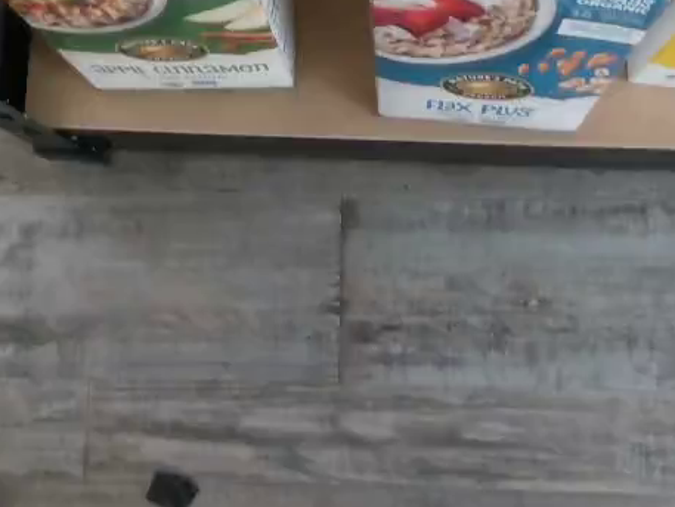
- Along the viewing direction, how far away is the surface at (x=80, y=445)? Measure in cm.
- 64.4 cm
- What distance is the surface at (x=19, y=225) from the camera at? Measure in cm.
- 66.2 cm
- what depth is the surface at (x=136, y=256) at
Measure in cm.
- 65.3 cm
